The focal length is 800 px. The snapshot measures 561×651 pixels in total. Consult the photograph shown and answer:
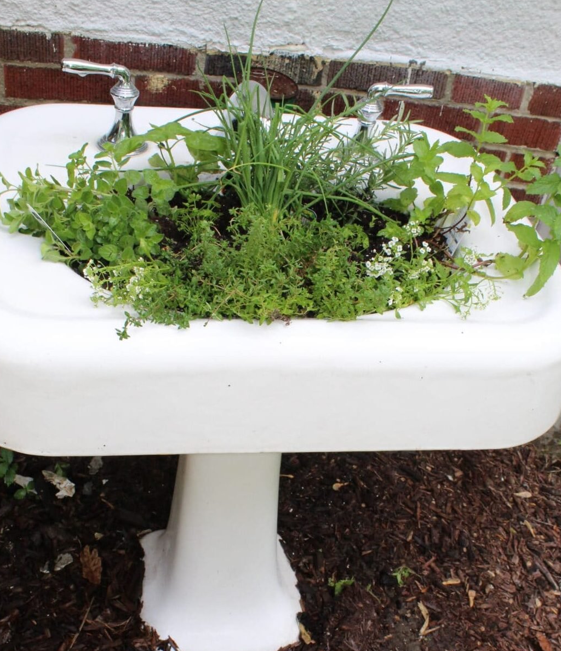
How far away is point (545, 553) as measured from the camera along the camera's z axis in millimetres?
1606

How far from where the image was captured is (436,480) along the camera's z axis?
66.8 inches

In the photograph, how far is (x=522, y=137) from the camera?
5.21 feet

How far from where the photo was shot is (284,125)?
3.31 ft

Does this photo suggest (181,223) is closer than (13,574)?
Yes

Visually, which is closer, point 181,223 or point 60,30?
point 181,223

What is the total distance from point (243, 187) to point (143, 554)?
725 mm

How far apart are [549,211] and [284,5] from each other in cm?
71

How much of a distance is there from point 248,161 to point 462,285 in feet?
0.97

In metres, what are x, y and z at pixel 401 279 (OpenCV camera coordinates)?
(0.14, -0.05, 0.94)

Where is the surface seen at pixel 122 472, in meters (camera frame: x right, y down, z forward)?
(-0.31, 0.29, 1.59)

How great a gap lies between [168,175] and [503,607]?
38.9 inches

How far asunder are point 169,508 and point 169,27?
88 cm

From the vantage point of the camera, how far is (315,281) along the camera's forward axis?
85cm

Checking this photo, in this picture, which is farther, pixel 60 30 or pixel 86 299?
pixel 60 30

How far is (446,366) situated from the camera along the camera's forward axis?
31.0 inches

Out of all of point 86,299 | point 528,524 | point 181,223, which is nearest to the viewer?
point 86,299

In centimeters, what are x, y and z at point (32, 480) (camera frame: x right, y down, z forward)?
(-47, 30, 152)

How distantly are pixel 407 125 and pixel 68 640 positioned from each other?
0.95 metres

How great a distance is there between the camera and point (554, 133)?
5.21 ft

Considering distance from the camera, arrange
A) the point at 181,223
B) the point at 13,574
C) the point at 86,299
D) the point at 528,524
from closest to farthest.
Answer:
the point at 86,299 < the point at 181,223 < the point at 13,574 < the point at 528,524

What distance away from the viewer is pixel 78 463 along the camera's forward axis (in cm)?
160

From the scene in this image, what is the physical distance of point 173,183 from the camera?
0.97 metres
